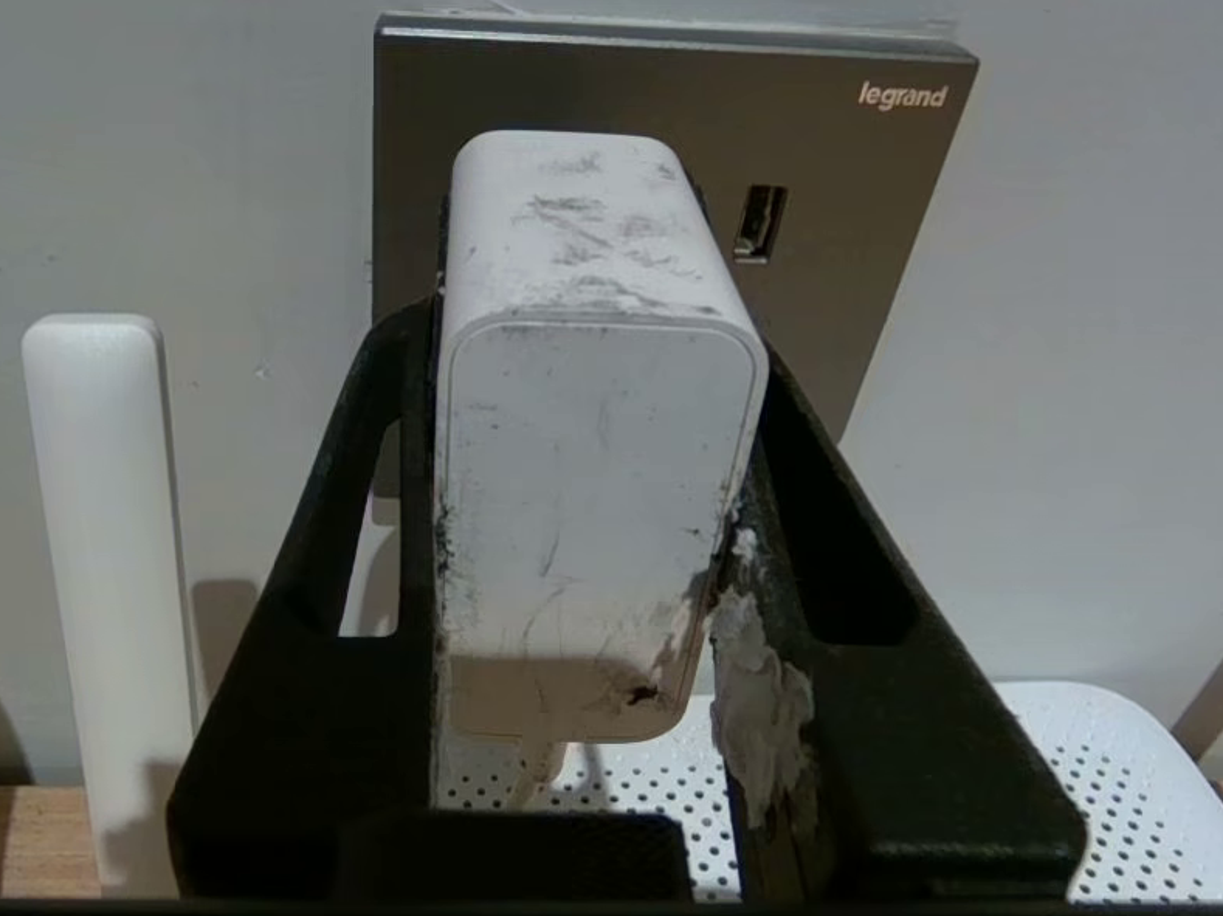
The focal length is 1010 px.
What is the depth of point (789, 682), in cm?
7.8
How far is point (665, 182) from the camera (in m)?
0.11
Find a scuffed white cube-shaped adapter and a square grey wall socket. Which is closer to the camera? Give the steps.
Scuffed white cube-shaped adapter: at (599, 428), depth: about 9.2 cm
Square grey wall socket: at (847, 194), depth: about 15.2 cm
Comparison: 9.2 < 15.2
Closer: scuffed white cube-shaped adapter
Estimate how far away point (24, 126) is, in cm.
15.3
